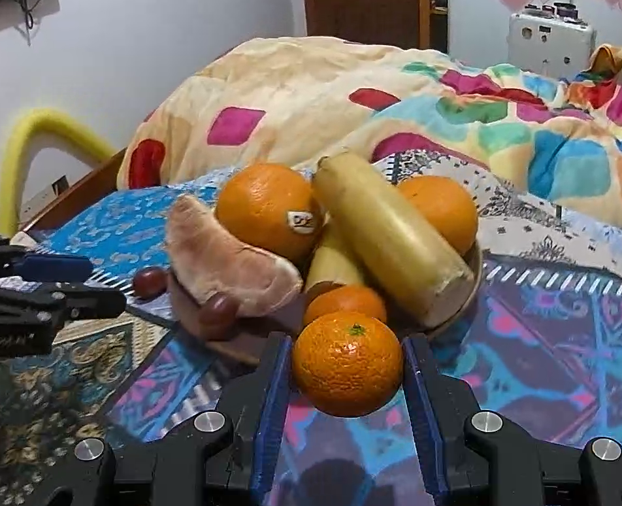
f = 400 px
Check: the surface at (466, 403) nearer than 40 mm to camera? Answer yes or no.
Answer:
No.
i need the depth for the surface at (602, 187)
Answer:
Approx. 401 mm.
Say which is nearer to the lens: the plate at (238, 348) or the surface at (217, 255).
Answer:
The plate at (238, 348).
